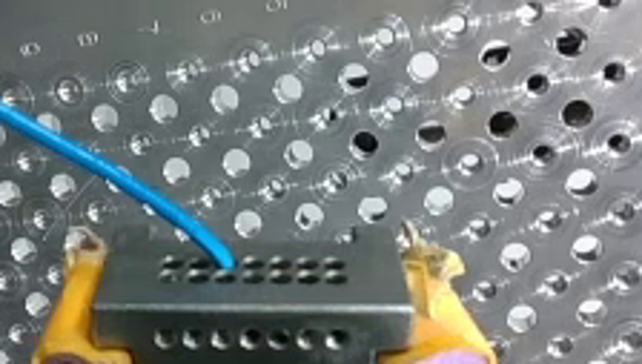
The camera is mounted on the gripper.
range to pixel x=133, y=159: 10.9 inches
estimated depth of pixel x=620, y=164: 10.9 inches
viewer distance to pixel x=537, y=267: 11.3 inches
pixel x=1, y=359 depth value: 11.9 inches
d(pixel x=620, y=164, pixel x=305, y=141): 3.8 inches
